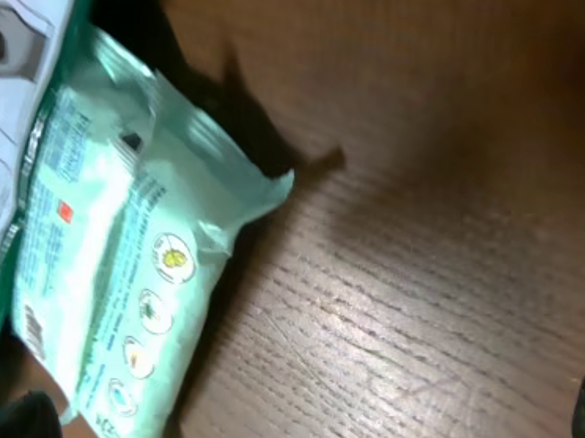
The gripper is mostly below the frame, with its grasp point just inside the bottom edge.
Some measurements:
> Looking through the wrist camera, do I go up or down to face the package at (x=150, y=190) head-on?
Up.
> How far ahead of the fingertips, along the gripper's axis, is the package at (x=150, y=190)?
Approx. 0.045 m.
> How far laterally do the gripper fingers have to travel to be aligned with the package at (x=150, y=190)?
Left: 0.038 m.
